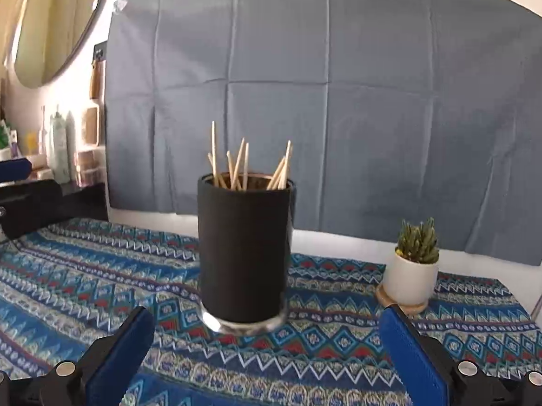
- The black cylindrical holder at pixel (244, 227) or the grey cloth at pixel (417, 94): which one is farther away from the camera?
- The grey cloth sits farther back.
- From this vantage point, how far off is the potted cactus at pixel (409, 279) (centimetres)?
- Roughly 33.4 cm from the viewpoint.
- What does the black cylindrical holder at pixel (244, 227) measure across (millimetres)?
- Best guess: 97 mm.
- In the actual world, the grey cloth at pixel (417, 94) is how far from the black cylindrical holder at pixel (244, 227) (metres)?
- The distance is about 0.437 m.
